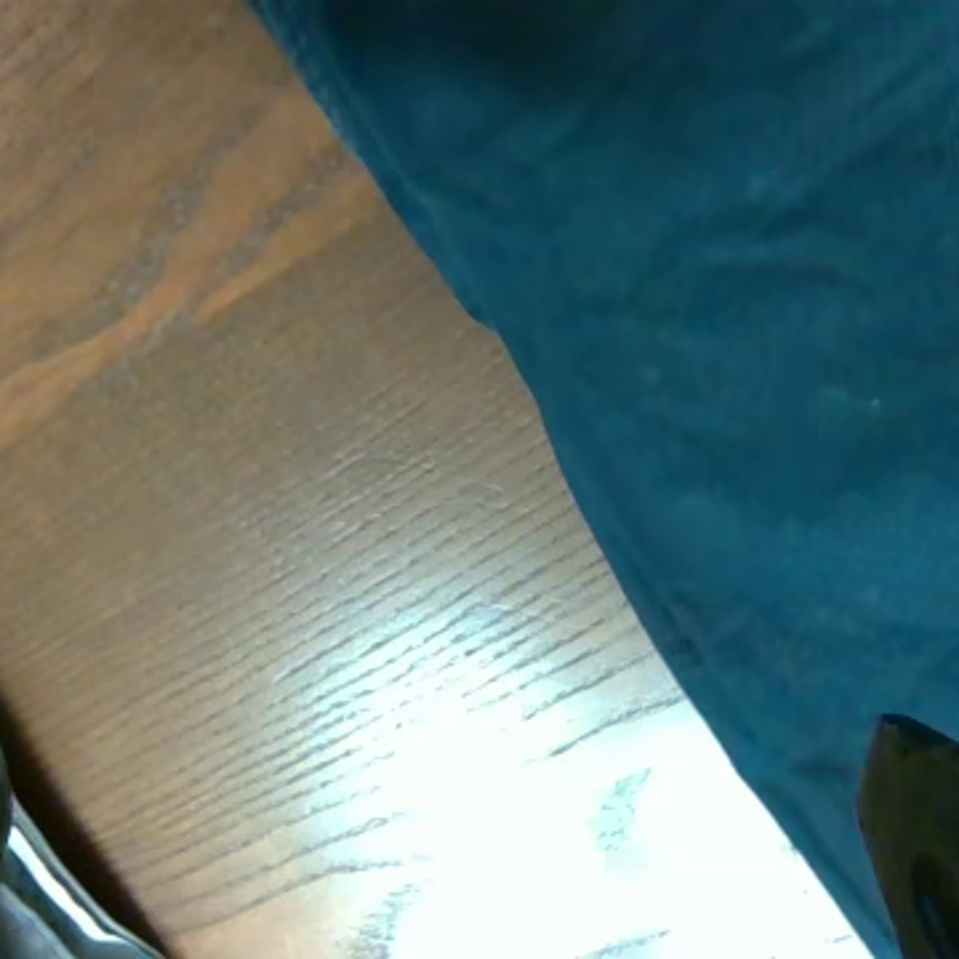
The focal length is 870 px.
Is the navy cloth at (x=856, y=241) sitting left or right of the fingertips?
right

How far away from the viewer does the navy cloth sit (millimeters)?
220

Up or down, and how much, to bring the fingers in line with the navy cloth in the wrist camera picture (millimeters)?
up: 35

